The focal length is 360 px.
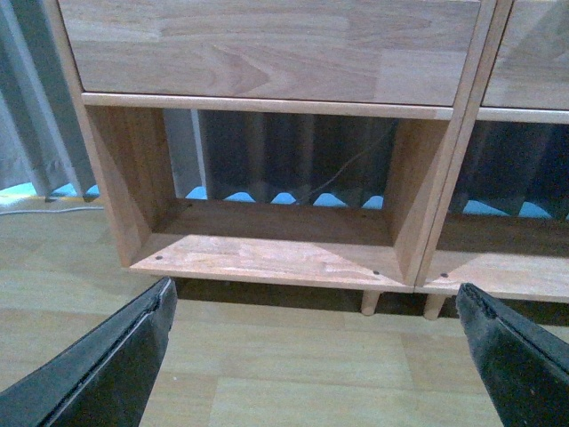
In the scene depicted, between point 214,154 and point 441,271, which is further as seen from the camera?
point 214,154

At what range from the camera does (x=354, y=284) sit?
71.7cm

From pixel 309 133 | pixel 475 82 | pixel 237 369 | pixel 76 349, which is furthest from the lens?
pixel 309 133

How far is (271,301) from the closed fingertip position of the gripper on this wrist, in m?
0.75

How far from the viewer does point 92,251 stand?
959 mm

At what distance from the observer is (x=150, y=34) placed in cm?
48.5

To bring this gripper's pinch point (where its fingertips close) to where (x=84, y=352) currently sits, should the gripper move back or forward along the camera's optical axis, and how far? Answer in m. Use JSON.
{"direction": "back", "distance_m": 0.032}

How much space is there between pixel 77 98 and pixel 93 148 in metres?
0.08

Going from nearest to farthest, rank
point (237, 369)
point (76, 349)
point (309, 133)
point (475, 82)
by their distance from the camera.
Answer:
1. point (76, 349)
2. point (475, 82)
3. point (237, 369)
4. point (309, 133)

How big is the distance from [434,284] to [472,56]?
1.377 ft

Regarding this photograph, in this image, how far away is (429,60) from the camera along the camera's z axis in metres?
0.47

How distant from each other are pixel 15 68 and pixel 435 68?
40.81 inches

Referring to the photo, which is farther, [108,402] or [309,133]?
[309,133]

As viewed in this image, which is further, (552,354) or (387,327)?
(387,327)

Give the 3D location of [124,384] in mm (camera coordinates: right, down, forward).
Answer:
(-34, 36, 76)

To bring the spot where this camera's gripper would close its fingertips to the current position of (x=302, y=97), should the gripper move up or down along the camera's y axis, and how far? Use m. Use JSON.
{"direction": "up", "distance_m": 0.196}

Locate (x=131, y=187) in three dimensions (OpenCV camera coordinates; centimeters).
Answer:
(-31.0, -6.3, 71.7)

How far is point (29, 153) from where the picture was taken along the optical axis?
1027 millimetres

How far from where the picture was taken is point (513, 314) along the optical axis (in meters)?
0.08

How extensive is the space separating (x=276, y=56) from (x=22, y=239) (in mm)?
931

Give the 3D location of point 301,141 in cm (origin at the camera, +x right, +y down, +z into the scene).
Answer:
(4.5, -19.6, 91.1)

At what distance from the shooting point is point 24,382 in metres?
0.06

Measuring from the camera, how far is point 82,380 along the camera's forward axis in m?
0.06

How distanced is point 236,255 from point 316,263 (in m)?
0.17

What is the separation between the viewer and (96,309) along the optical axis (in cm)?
79.5

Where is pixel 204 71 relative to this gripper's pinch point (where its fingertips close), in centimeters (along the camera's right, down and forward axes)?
(-12.2, -23.1, 40.3)

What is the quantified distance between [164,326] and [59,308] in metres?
0.86
